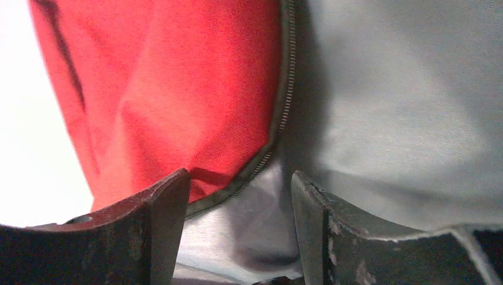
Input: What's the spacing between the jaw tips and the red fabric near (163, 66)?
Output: Close to 7.1cm.
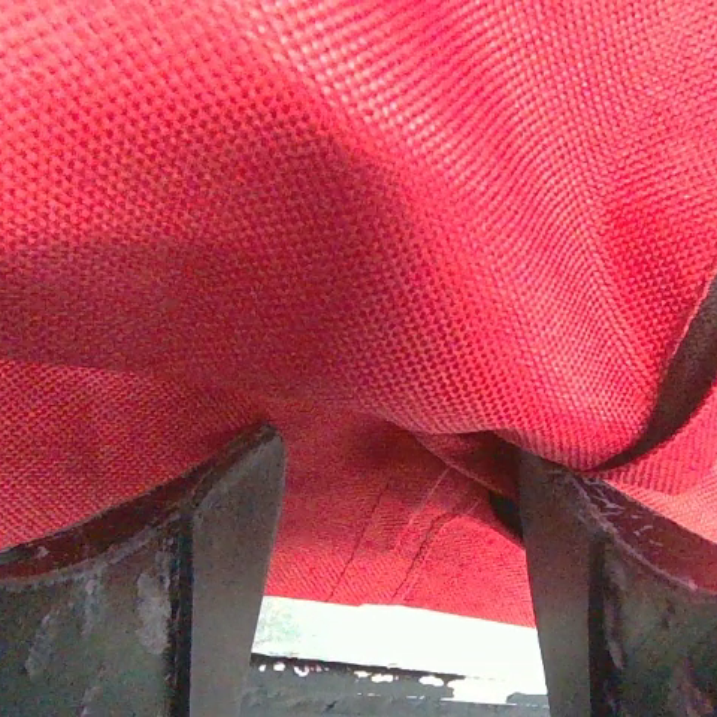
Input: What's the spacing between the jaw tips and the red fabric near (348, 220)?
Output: Close to 6.3cm.
